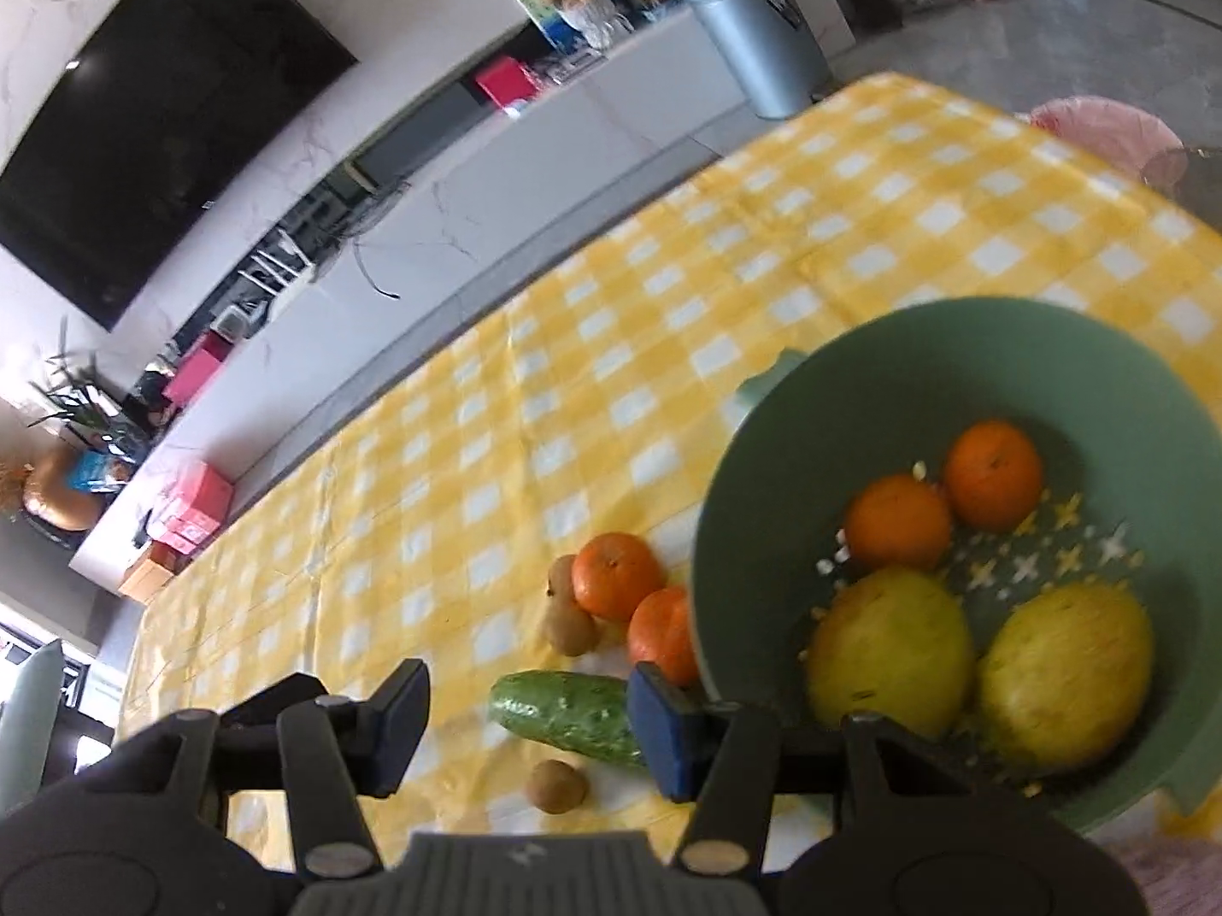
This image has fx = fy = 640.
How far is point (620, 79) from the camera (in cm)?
133.0
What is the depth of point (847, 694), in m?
0.180
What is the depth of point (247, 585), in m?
0.615
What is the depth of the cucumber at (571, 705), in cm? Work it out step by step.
Actual size ≈ 3.4 cm
Opposite edges: (561, 748), (579, 673)
Size in pixels = √((579 − 561)² + (748 − 673)²) = 77 px
Distance from the camera = focal length × actual size ÷ size in pixels = 640 × 3.4 ÷ 77 = 28.3 cm
